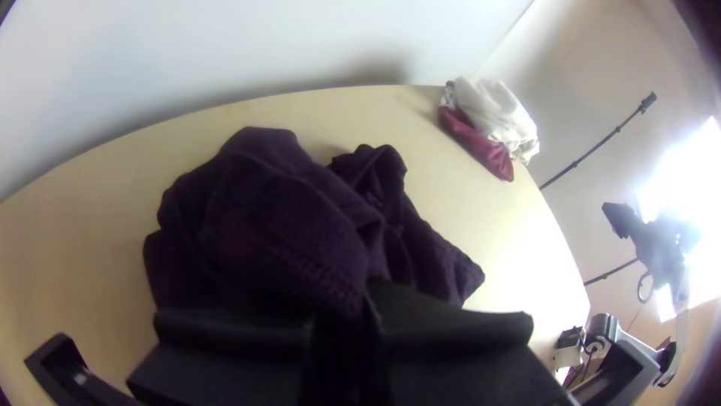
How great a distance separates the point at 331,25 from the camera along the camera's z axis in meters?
0.416

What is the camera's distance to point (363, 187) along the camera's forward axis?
0.262 metres

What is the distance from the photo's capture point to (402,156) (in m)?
0.393

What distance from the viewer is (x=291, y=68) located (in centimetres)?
47.0

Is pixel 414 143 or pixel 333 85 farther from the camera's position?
pixel 333 85

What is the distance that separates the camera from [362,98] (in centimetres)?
42.8

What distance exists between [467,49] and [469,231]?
0.673 meters

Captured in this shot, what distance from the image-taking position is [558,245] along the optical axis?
478 millimetres

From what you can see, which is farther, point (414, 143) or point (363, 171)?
point (414, 143)

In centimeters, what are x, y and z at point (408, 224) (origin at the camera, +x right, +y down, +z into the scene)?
(6.6, 1.6, 25.3)

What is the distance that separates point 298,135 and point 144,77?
0.290m

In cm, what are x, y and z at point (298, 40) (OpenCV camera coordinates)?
(-8.3, -31.7, 41.3)

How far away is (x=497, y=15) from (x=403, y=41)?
1.307ft

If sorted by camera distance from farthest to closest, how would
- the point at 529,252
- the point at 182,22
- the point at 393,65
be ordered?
1. the point at 393,65
2. the point at 529,252
3. the point at 182,22

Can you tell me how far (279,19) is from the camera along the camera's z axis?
13.68 inches

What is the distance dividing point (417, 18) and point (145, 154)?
622 mm

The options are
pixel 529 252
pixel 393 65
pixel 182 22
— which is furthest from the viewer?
pixel 393 65

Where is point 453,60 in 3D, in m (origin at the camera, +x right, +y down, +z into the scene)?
(0.367, -0.488, 0.701)

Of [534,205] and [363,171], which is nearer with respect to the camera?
[363,171]

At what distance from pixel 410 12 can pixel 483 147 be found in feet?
1.152

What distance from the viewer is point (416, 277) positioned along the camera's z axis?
0.775 ft

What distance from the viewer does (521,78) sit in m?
1.033

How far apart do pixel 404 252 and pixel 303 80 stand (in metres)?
0.452
